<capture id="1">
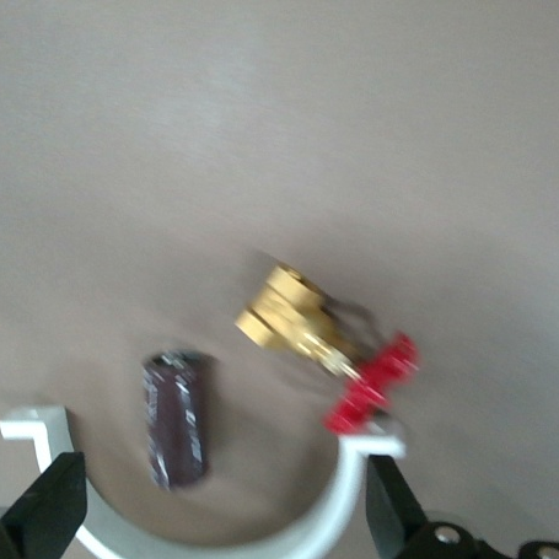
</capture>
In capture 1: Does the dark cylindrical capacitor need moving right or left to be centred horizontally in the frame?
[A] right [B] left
[A]
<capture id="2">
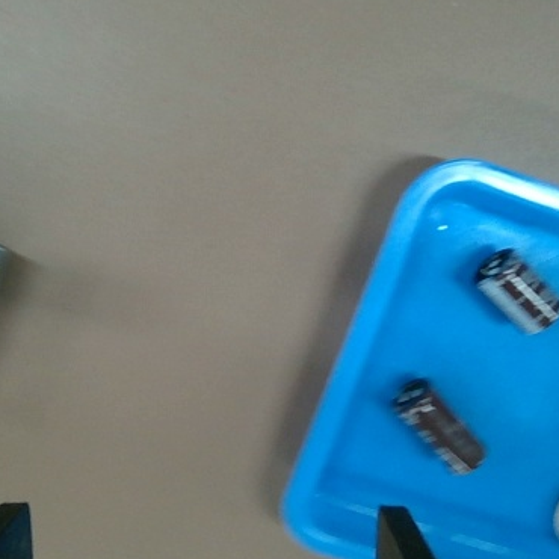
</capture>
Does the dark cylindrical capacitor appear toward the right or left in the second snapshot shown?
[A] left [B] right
[B]
